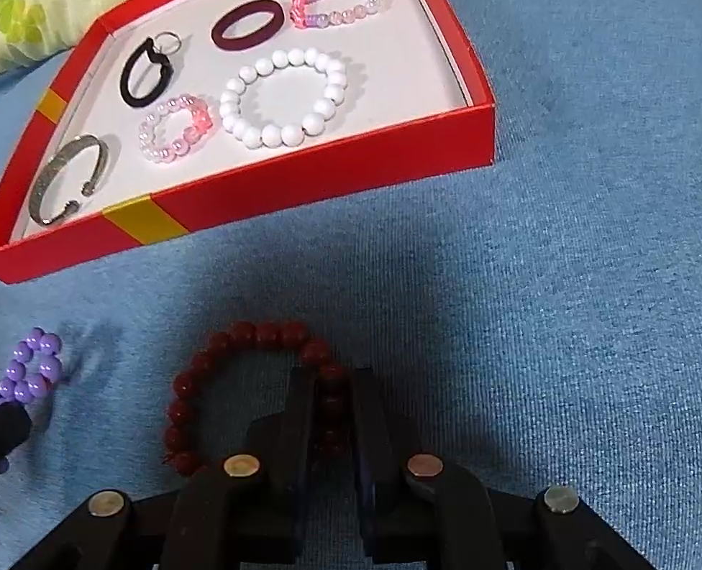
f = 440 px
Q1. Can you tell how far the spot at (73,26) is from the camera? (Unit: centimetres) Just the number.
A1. 32.6

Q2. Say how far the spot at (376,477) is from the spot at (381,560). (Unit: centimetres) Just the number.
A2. 1.7

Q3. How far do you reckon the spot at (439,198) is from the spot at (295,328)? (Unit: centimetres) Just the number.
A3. 6.8

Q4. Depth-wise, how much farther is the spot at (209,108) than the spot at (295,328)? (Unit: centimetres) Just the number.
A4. 6.8

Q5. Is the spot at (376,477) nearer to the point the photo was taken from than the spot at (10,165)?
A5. yes

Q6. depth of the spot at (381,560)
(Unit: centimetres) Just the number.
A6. 7.1

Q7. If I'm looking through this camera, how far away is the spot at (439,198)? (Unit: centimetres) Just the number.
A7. 15.4

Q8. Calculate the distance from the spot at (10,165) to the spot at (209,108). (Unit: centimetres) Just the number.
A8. 14.3

